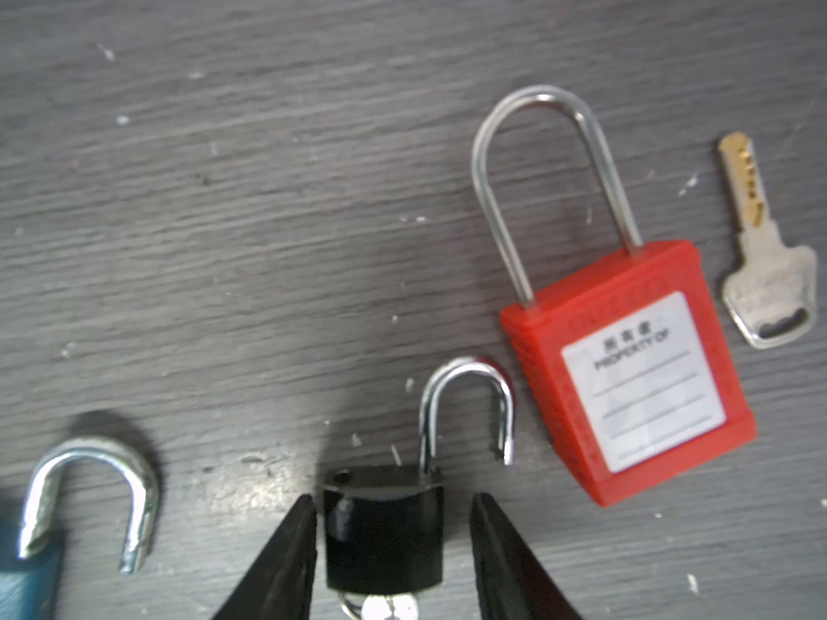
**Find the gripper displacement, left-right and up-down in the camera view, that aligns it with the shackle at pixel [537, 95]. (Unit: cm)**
right: 3.4 centimeters / up: 9.4 centimeters

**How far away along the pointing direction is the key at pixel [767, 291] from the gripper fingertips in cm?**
2.1 centimeters

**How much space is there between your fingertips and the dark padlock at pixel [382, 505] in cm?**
1.0 centimeters

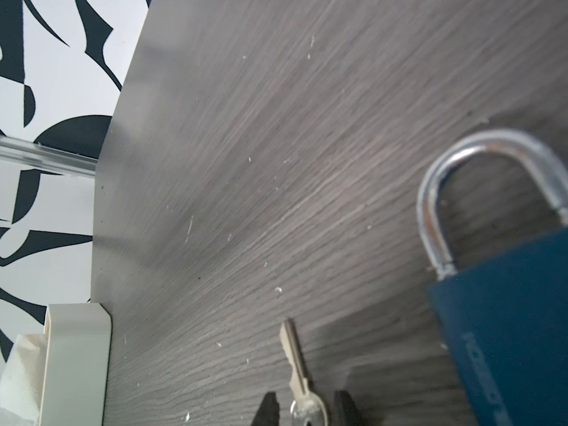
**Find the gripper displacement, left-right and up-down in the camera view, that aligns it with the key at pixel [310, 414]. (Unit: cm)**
right: 0.2 centimeters / down: 1.5 centimeters

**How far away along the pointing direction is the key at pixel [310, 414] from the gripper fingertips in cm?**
0.8 centimeters

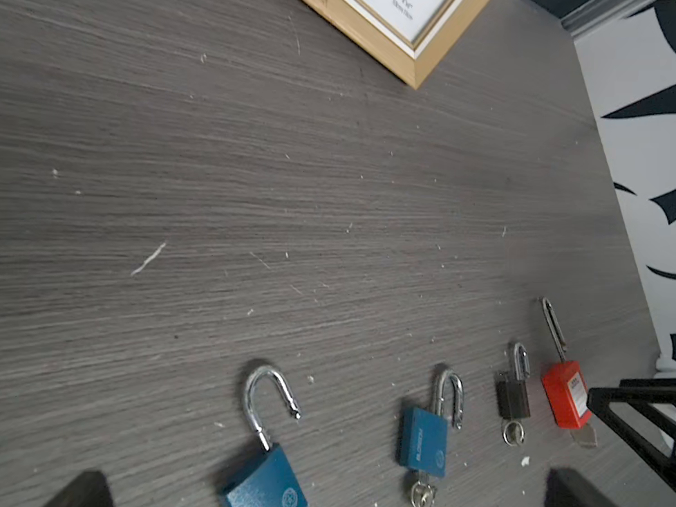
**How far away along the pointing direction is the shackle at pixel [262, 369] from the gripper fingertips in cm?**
13.5 centimeters

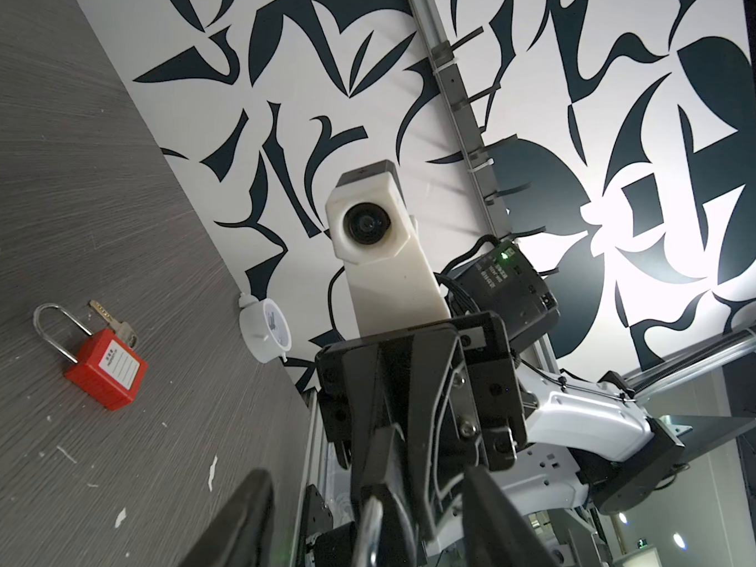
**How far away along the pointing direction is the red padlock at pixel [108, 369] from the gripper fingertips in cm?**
15.9 centimeters

